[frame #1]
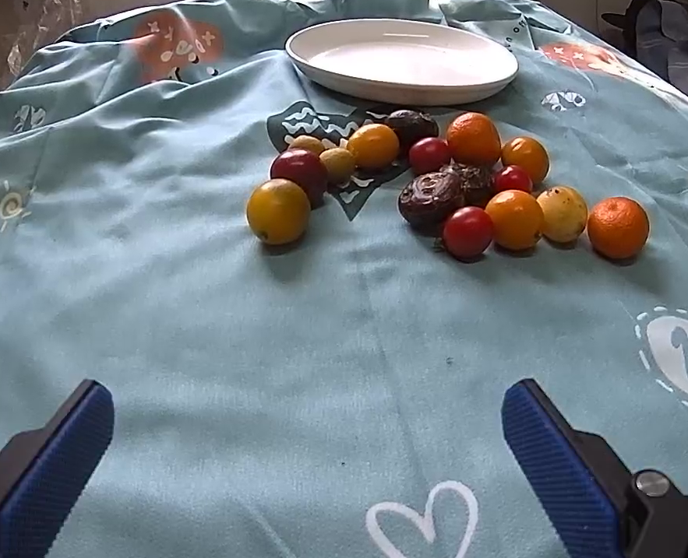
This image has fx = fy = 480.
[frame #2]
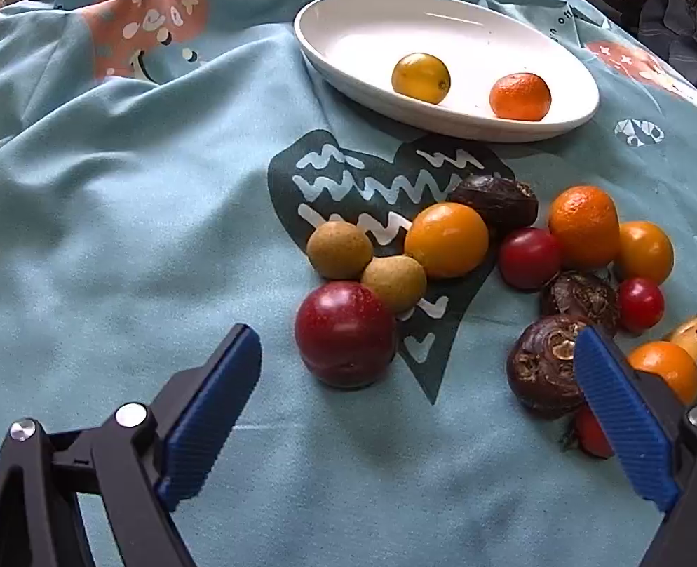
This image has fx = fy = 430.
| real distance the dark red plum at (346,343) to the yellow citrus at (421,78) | 0.186 m |
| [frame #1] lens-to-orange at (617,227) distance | 0.275 m |
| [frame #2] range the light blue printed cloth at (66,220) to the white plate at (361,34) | 0.292 m |
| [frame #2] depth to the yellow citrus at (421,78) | 0.249 m |
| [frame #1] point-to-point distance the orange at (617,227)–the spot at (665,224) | 0.074 m |
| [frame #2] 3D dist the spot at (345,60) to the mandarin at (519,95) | 0.141 m |
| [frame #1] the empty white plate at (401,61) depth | 0.519 m |
